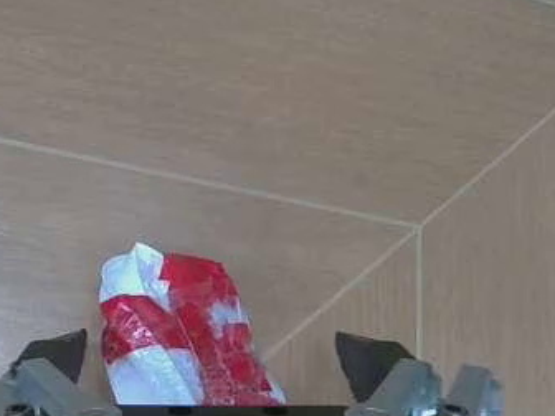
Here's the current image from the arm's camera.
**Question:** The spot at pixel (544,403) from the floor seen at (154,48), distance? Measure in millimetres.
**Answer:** 217

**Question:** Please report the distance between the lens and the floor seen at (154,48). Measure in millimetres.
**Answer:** 265

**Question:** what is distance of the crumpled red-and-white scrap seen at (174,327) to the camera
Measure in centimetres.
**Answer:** 20.1

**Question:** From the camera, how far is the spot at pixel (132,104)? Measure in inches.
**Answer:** 10.0

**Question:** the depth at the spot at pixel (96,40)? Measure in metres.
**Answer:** 0.256

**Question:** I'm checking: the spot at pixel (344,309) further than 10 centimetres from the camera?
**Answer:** Yep

